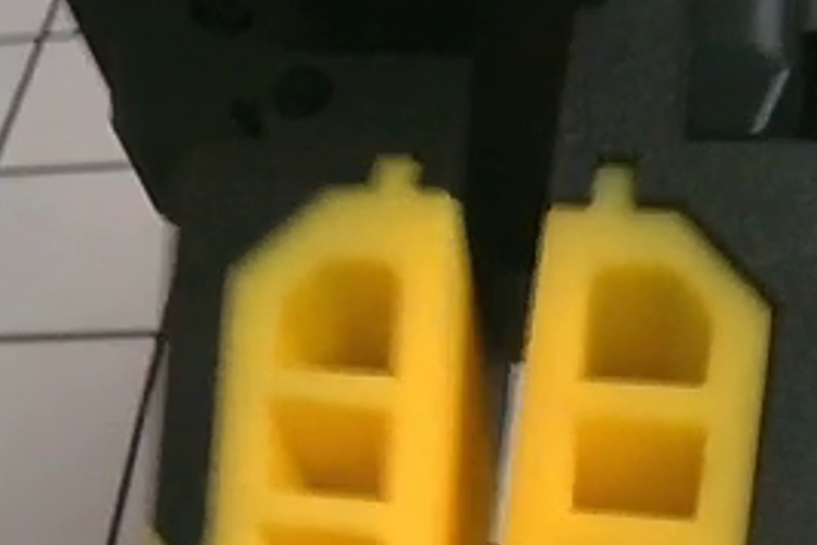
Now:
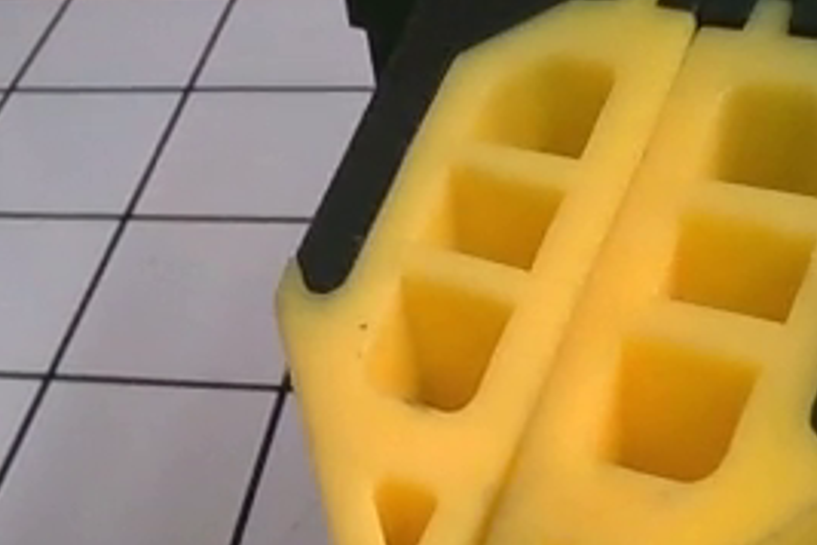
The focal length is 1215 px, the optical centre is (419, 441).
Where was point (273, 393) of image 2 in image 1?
[151, 341]
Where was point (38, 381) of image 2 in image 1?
out of view
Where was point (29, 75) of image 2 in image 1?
out of view
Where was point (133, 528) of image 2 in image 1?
[20, 485]
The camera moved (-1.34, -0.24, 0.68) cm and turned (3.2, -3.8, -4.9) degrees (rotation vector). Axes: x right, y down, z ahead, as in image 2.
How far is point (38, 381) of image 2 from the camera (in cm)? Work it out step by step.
Same point in image 1: out of view, so can't triangulate
Depth by eye ≈ 49.0 cm
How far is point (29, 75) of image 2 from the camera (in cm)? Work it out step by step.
Same point in image 1: out of view, so can't triangulate
Depth by eye ≈ 64.2 cm
